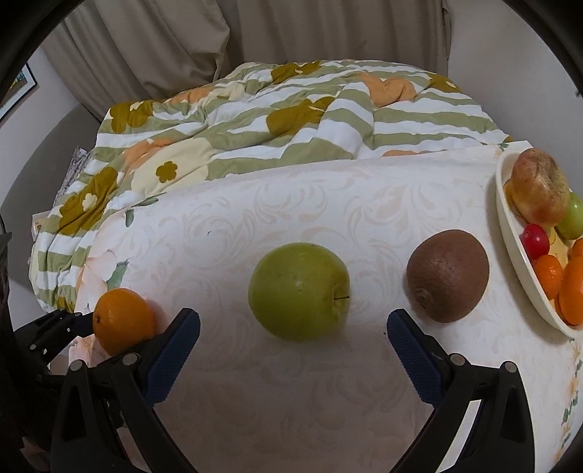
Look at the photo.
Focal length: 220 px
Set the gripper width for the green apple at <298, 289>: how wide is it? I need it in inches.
2.1
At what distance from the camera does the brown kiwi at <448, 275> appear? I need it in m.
0.097
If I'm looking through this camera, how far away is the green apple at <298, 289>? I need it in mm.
99
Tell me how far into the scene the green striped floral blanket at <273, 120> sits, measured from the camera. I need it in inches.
20.2
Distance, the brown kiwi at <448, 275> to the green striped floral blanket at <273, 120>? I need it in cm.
55.9
